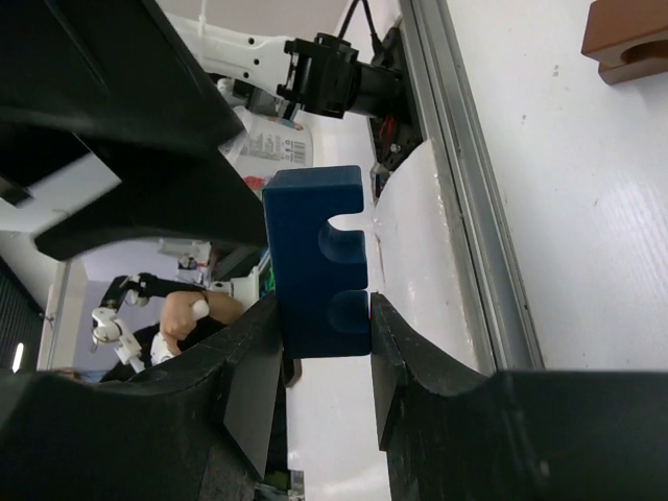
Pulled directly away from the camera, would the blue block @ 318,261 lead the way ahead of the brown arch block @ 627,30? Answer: no
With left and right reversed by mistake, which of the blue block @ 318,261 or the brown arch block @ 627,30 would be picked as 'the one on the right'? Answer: the blue block
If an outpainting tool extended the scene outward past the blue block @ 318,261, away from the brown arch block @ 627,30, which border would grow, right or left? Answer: left
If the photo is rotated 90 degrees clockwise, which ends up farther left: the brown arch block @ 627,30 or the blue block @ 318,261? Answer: the blue block
